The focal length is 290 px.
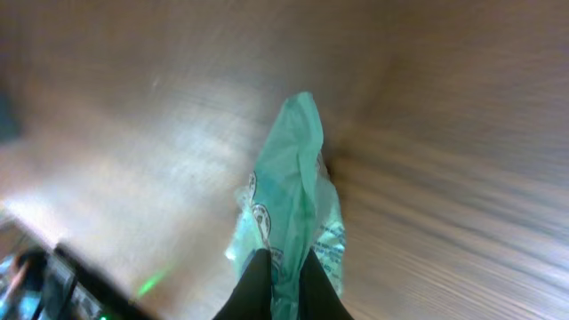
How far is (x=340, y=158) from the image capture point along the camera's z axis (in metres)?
0.132

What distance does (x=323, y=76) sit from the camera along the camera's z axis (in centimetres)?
12.1

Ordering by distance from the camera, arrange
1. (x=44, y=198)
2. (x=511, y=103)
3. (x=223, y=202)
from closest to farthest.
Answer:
(x=511, y=103), (x=223, y=202), (x=44, y=198)

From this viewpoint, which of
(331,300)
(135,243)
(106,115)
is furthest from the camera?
(135,243)

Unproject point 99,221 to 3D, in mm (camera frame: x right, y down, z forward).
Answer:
(-203, 70, 318)

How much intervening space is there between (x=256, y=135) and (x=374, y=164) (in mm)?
62

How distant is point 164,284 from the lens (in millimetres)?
295

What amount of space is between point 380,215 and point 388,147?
0.113ft

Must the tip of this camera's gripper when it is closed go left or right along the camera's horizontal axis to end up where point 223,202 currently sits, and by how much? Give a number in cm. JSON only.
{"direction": "left", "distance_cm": 3.8}

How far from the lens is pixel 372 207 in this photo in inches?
5.26

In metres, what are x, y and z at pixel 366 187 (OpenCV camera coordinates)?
(0.038, 0.013, 0.131)

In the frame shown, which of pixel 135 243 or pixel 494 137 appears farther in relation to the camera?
pixel 135 243

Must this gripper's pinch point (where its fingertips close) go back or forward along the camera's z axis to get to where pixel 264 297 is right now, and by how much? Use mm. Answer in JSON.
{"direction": "back", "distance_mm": 28}

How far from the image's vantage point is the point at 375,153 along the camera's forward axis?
0.122 m

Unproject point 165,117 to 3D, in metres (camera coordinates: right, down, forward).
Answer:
(-0.074, -0.026, 0.185)

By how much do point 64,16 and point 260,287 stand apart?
0.767ft

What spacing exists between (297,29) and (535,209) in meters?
0.110

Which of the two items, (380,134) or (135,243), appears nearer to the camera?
(380,134)

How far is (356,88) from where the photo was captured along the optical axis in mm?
116

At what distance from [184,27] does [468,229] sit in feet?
0.529

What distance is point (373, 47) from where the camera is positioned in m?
0.106

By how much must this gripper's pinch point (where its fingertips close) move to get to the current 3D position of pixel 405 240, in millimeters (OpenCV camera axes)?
(57, 3, 37)

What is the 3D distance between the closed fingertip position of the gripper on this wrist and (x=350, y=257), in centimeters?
7.1

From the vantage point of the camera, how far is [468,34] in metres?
0.091

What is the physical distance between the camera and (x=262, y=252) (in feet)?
0.288

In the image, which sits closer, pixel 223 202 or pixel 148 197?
pixel 223 202

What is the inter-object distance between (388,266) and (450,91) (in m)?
0.088
